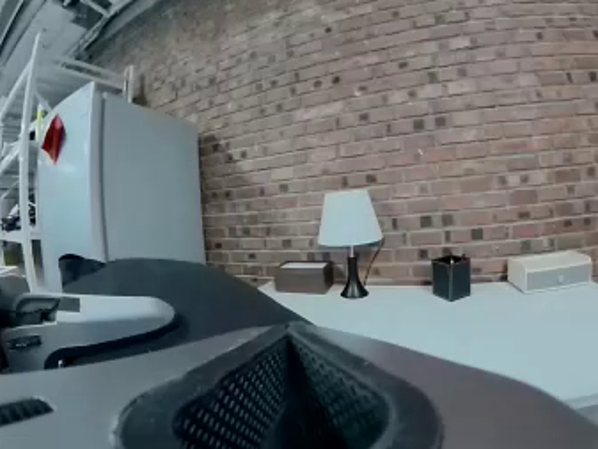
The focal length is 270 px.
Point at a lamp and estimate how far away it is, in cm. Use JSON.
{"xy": [350, 224], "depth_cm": 82.1}
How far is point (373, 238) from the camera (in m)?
0.82
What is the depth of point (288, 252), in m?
1.14
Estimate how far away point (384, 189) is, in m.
0.97
